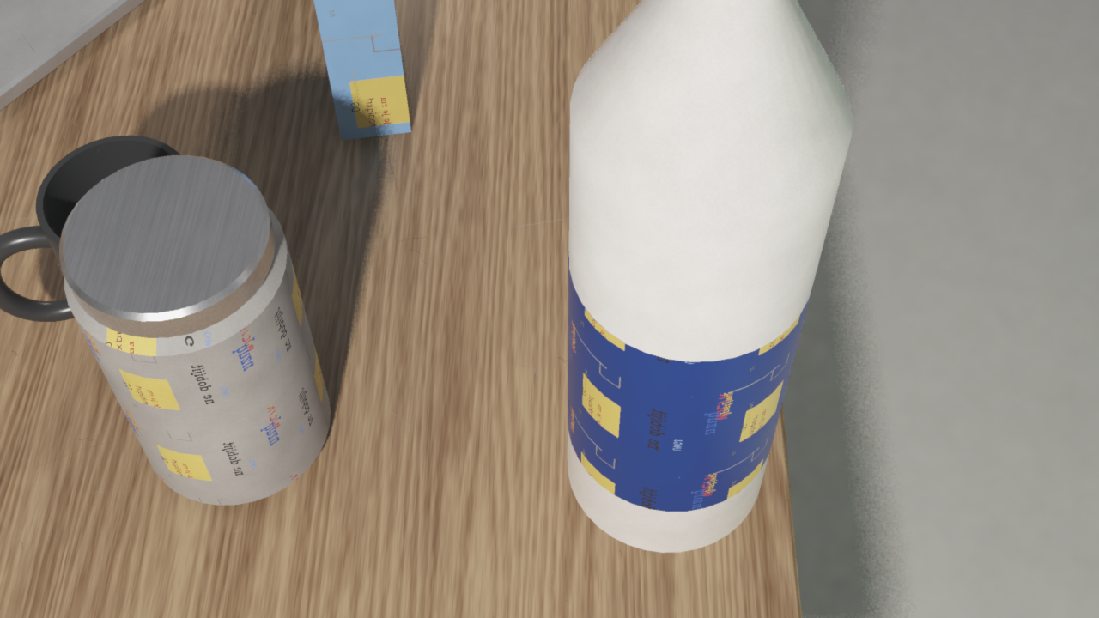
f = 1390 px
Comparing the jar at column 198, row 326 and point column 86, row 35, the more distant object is point column 86, row 35.
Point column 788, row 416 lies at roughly 59.7 inches from the camera.
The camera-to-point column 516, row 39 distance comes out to 30.5 inches.
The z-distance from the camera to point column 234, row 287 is 19.7 inches.
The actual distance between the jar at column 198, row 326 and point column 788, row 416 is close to 42.9 inches.
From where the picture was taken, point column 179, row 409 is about 21.2 inches away.
